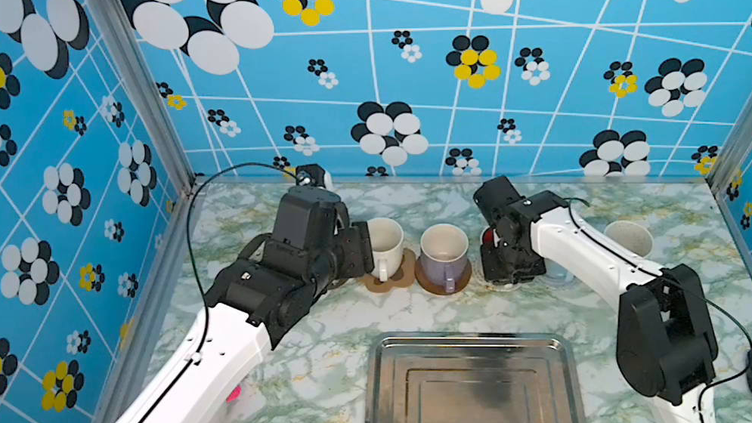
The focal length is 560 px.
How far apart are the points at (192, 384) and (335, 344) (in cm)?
52.4
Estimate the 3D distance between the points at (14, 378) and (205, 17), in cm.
64.1
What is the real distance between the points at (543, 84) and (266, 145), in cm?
59.1
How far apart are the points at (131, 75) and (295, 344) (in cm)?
57.7
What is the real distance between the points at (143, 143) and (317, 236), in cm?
70.1
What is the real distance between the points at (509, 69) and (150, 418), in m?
0.863
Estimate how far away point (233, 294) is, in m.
0.526
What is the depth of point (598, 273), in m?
0.652
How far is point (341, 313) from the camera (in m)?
1.019
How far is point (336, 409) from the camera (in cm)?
90.8
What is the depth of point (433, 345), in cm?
98.1
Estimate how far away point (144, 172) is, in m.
1.116
